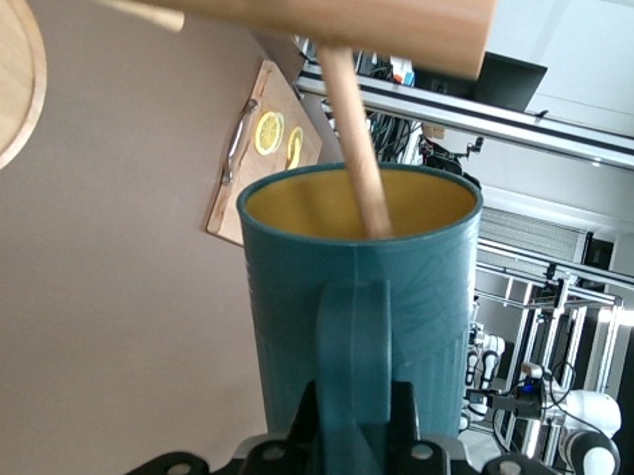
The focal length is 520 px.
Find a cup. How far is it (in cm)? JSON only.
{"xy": [356, 315], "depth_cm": 12.7}
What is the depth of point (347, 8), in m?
0.129
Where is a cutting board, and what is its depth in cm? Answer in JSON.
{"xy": [248, 162], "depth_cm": 68.5}
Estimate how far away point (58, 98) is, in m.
0.372
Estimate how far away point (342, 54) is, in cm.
14.2
